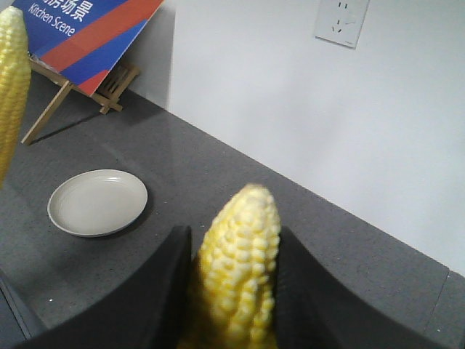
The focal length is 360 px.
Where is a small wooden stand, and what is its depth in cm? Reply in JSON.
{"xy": [109, 92], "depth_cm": 107.6}
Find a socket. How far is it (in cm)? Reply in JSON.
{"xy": [339, 19], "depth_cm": 66.9}
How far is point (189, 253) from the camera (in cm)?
10.2
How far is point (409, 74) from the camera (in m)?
0.622
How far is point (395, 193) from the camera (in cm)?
71.4
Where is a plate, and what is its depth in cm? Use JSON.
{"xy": [97, 203], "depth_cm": 74.2}
